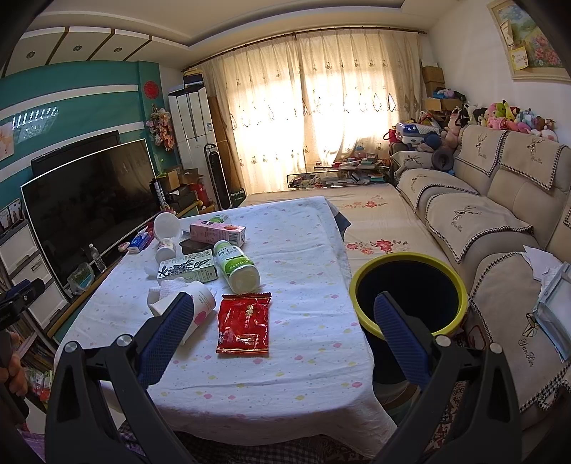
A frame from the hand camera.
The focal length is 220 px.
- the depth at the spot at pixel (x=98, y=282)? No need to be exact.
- around 114 cm
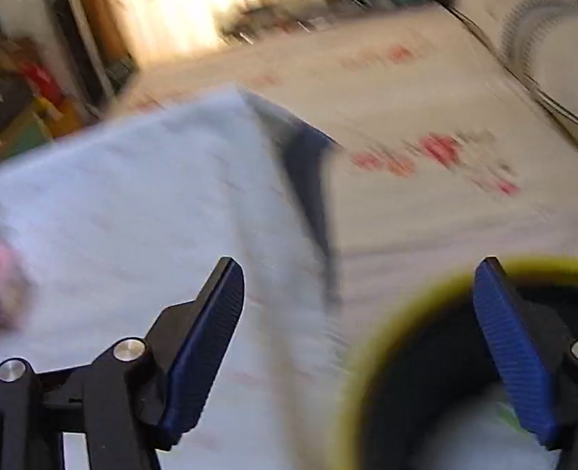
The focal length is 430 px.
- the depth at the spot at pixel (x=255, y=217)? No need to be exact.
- around 32 cm
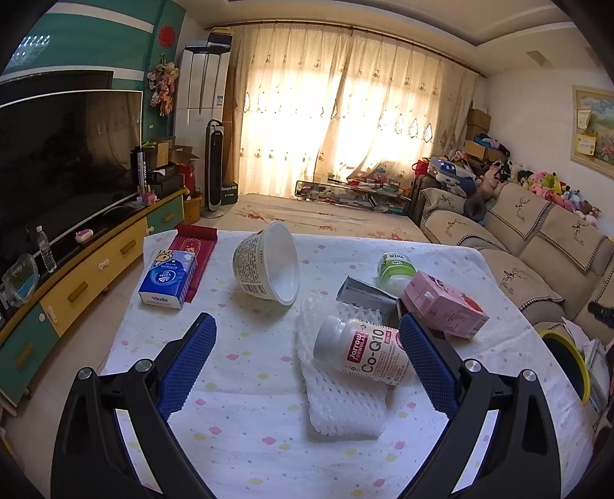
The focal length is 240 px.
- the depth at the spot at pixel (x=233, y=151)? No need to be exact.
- around 247 cm
